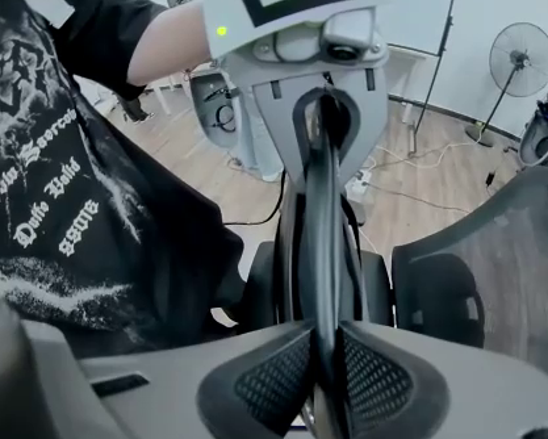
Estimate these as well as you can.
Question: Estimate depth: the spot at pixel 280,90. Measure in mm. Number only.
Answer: 124

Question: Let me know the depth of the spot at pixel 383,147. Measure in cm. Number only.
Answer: 158.0

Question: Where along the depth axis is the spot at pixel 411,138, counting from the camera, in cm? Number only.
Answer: 160.6

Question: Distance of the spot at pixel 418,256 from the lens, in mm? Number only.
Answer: 472

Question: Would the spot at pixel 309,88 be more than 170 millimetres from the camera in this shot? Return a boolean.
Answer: False

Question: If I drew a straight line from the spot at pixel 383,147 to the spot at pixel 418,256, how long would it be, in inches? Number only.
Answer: 58.3

